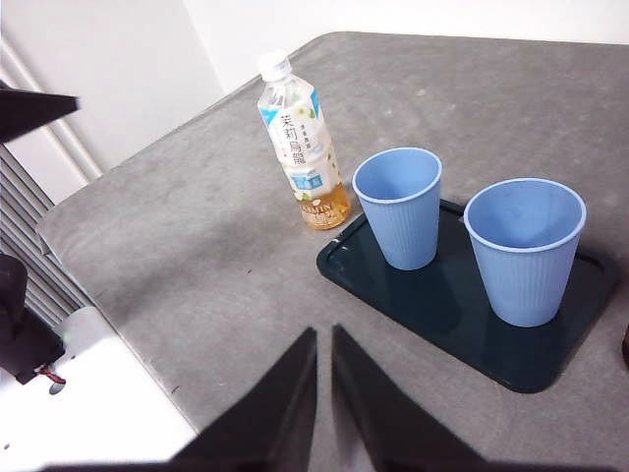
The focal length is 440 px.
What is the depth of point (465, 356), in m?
0.37
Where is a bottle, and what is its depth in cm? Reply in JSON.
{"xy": [289, 107], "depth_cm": 42.8}
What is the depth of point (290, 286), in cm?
49.6
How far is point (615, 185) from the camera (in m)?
0.47
